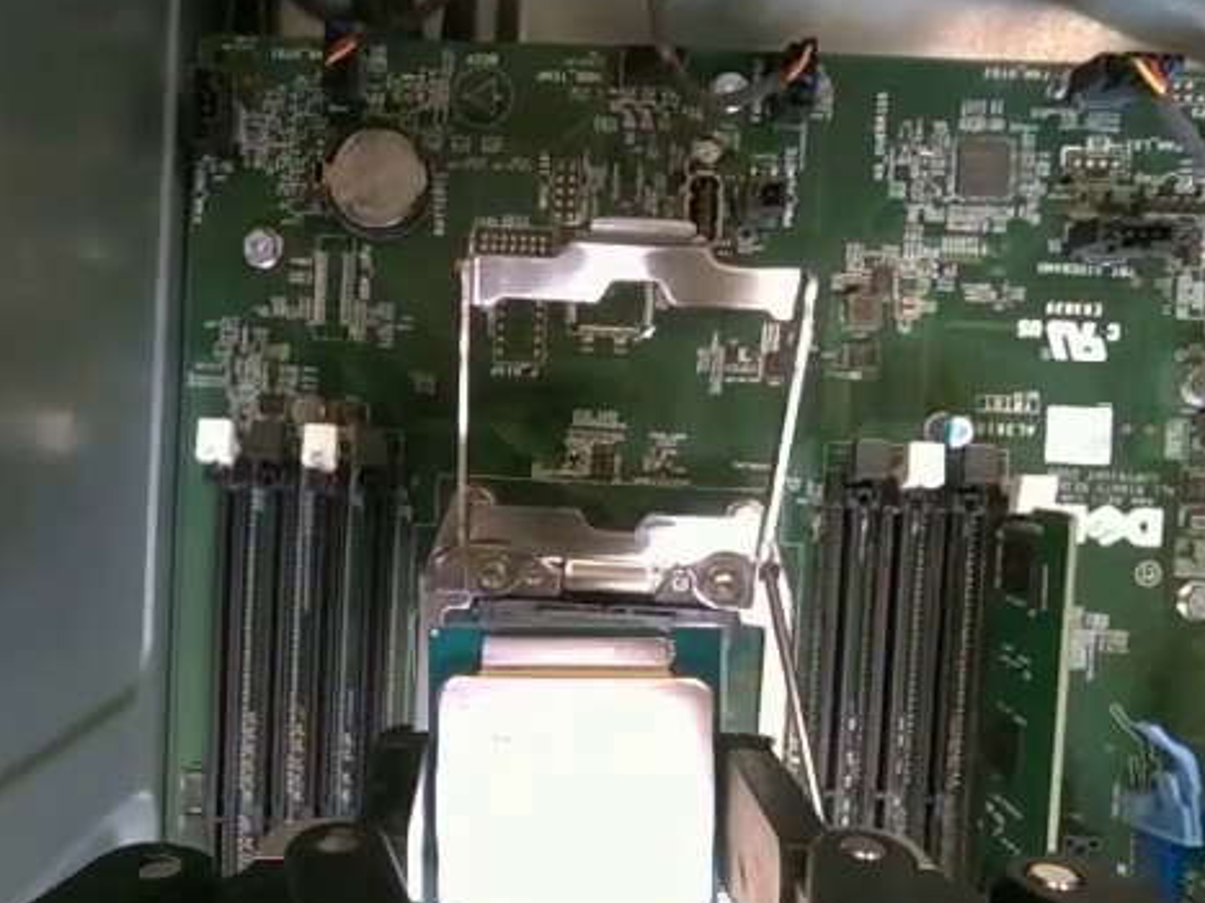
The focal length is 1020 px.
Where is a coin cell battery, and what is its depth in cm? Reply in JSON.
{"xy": [375, 174], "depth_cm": 20.4}
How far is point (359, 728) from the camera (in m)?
0.21
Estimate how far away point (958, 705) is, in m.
0.20
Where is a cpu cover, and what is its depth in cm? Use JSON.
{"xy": [630, 269], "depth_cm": 17.5}
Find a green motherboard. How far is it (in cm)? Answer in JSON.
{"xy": [956, 292], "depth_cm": 20.5}
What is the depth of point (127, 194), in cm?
18.8
